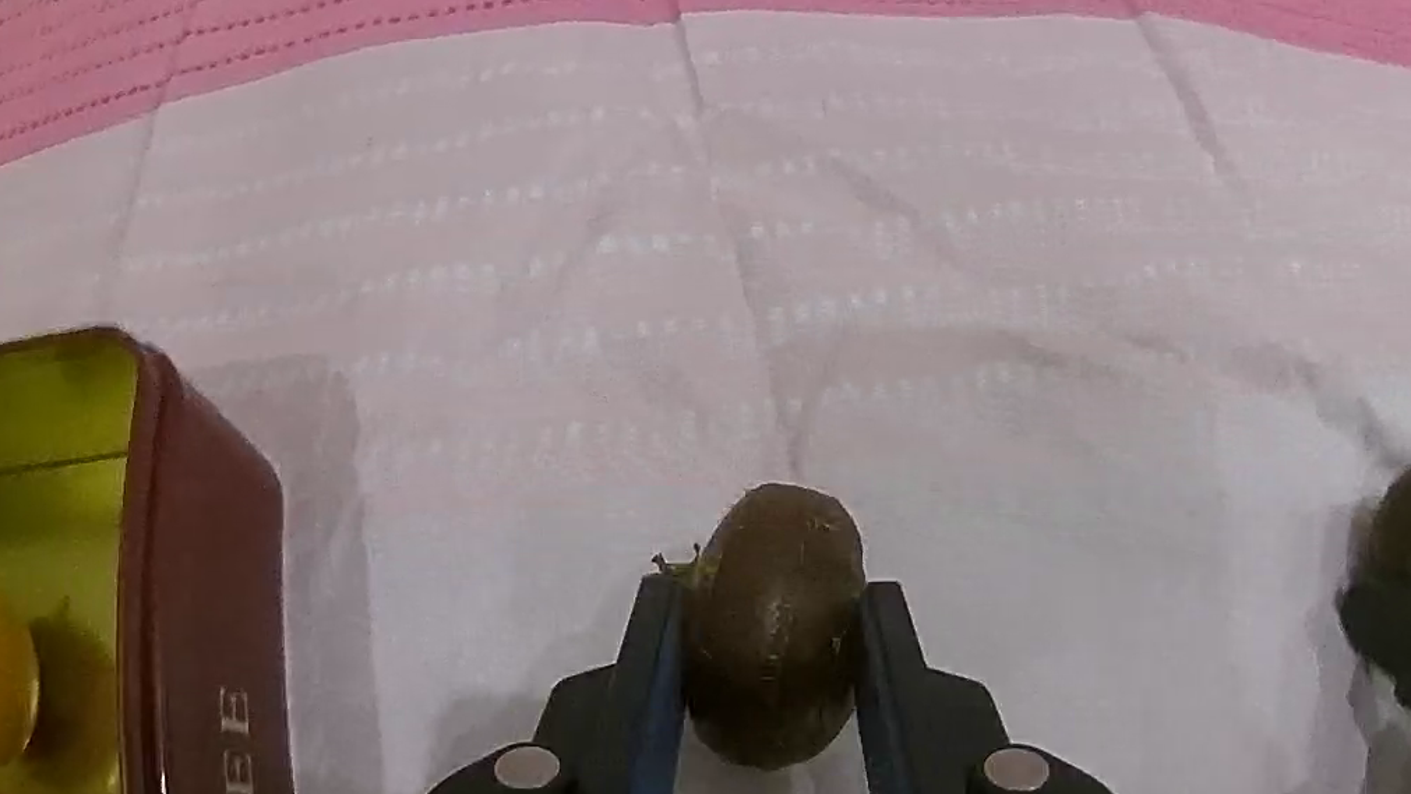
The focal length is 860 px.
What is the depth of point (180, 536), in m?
0.107
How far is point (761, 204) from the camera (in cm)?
18.8
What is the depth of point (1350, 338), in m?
0.184
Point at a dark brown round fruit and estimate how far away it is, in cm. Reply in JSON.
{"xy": [780, 645], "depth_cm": 10.5}
